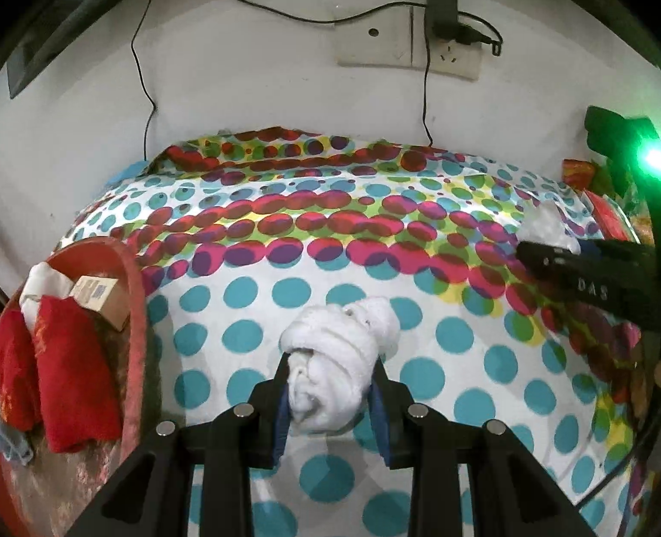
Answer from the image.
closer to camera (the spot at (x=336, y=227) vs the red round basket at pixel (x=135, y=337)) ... The red round basket at pixel (x=135, y=337).
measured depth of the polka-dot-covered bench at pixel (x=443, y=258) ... 179 mm.
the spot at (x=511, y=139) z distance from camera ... 268 mm.
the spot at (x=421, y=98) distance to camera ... 257 mm.
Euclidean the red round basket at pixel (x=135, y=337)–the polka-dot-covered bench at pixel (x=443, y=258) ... 198 mm.
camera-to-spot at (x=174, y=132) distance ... 293 mm.
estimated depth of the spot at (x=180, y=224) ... 228 mm.
